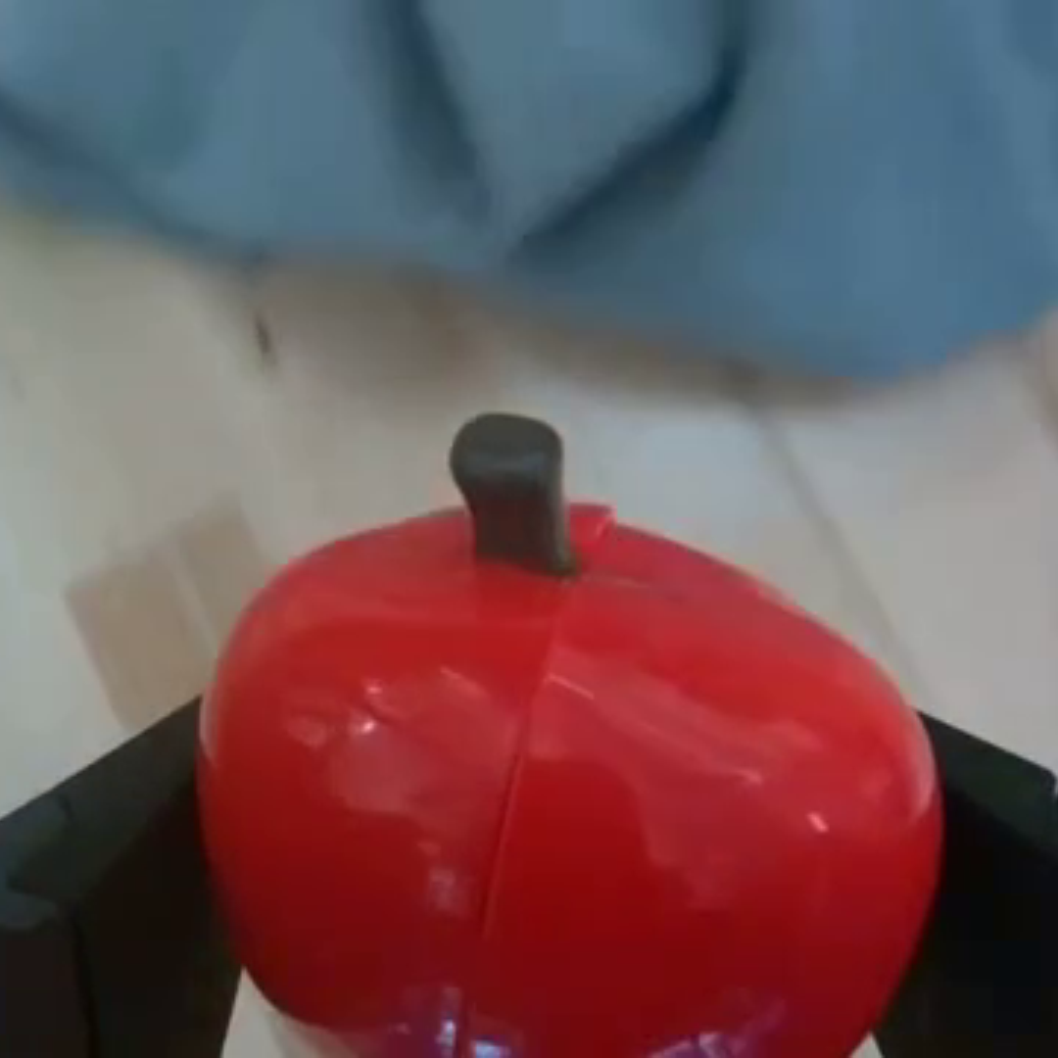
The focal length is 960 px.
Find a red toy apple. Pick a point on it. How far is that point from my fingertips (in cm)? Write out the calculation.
Where the fingertips would meet: pixel (525, 697), depth ~ 10.9 cm
Red toy apple: pixel (562, 800), depth ~ 5.6 cm
Forward = object depth - fingertip depth = 5.6 - 10.9 = -5.3 cm
Right of the fingertips ~ -0.3 cm
Down from the fingertips ~ -0.3 cm
Distance = sqrt(forward**2 + right**2 + down**2) = sqrt((-5.3)**2 + (-0.3)**2 + (-0.3)**2) = 5.3 cm
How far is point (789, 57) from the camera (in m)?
0.13
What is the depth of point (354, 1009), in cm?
6.0
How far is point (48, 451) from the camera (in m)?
0.18
